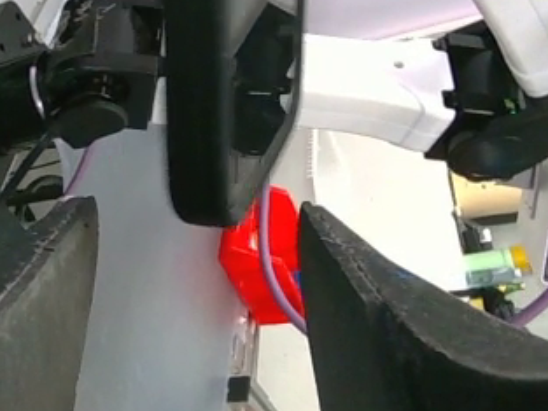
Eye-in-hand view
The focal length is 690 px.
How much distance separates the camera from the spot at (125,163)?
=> The spot at (125,163) appears at a camera distance of 663 mm.
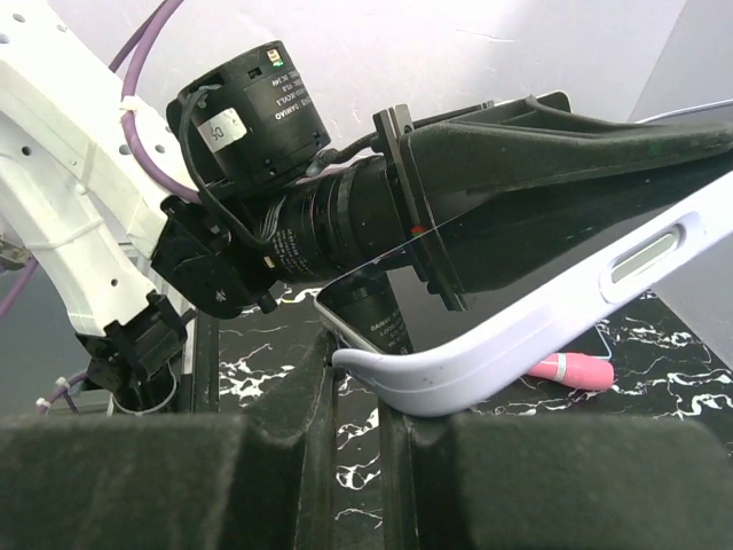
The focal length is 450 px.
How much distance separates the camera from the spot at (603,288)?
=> The spot at (603,288) appears at a camera distance of 82 mm.
